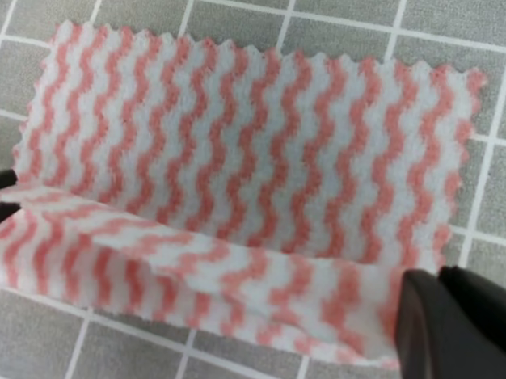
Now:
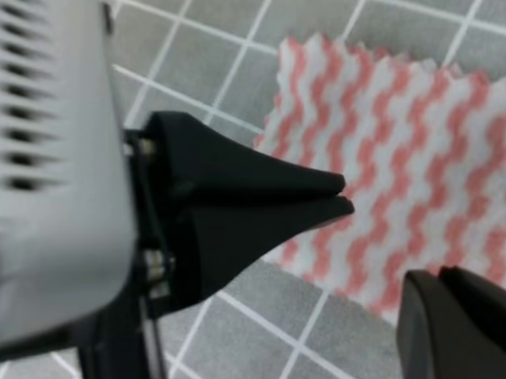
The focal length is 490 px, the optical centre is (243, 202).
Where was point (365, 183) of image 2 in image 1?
[130, 149]
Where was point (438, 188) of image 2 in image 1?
[191, 142]
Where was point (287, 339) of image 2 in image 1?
[77, 312]
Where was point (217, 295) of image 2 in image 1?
[2, 288]
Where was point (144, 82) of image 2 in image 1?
out of view
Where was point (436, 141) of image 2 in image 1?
[183, 102]
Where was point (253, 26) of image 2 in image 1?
[5, 20]
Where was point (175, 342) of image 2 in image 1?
out of view
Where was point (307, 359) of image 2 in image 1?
[99, 324]
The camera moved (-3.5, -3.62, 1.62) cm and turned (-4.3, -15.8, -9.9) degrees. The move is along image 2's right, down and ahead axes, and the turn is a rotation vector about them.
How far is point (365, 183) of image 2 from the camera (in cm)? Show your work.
Match in image 1: (130, 149)
Lens distortion: small
Corrected for the turn = (130, 149) rotated by (4.3, 15.8, 9.9) degrees = (280, 106)
Disparity in x = 280 − 365 = -85 px
Pixels from centre = 280 − 243 = 37 px
Depth = (focal length × move right − pixels from centre × move ahead) ÷ disparity = (490 × (-3.5) − 37 × 1.62) ÷ (-85) = (-1715 − 59.94) ÷ (-85) = -1774.94 ÷ (-85) = 20.9 cm
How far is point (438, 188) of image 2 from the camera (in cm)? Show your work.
Match in image 1: (191, 142)
Lens distortion: small
Corrected for the turn = (191, 142) rotated by (4.3, 15.8, 9.9) degrees = (341, 107)
Disparity in x = 341 − 438 = -97 px
Pixels from centre = 341 − 243 = 98 px
Depth = (focal length × move right − pixels from centre × move ahead) ÷ disparity = (490 × (-3.5) − 98 × 1.62) ÷ (-97) = (-1715 − 158.76) ÷ (-97) = -1873.76 ÷ (-97) = 19.3 cm
